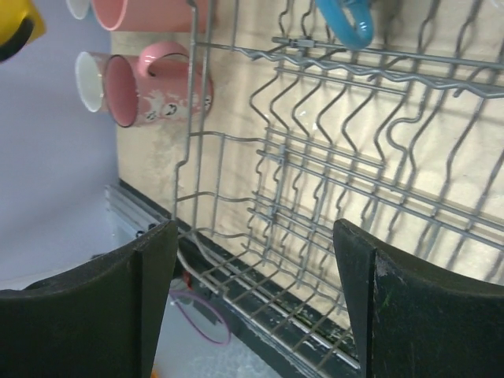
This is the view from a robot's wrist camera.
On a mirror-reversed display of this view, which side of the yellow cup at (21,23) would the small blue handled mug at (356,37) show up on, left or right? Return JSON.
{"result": "left"}

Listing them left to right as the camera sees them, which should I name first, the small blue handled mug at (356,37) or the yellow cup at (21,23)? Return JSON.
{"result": "the yellow cup"}

